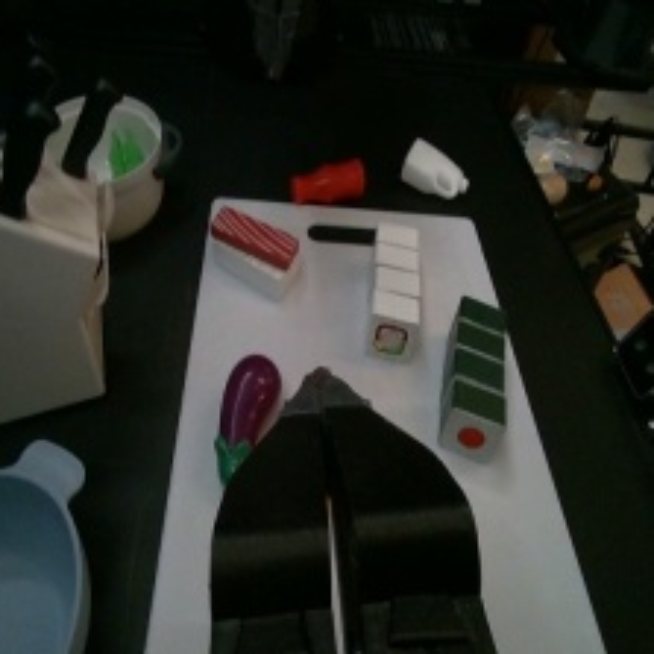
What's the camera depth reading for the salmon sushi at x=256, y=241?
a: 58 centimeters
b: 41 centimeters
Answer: b: 41 centimeters
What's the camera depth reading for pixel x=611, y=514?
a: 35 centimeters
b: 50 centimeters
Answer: a: 35 centimeters
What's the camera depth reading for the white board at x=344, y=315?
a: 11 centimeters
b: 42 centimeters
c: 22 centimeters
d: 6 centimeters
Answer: b: 42 centimeters
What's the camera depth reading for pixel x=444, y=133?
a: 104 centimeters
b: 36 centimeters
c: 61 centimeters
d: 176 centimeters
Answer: c: 61 centimeters
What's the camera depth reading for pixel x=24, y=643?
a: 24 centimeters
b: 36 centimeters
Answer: a: 24 centimeters
